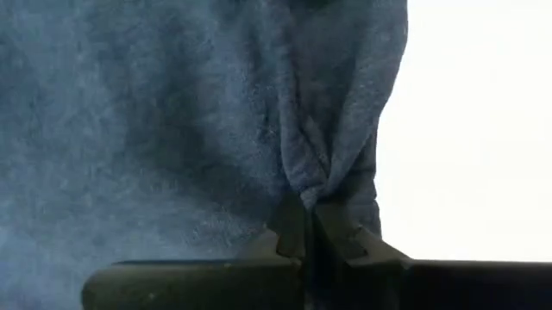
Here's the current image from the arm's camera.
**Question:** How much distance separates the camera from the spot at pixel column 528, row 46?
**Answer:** 10.0 cm

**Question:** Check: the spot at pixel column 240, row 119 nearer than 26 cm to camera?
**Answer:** yes

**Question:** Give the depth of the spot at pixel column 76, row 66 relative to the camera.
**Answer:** 11.5 cm

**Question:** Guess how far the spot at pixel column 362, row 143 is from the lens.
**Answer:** 10.2 cm

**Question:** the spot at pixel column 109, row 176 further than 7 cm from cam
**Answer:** yes

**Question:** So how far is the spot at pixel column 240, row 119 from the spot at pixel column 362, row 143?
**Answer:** 4.8 cm

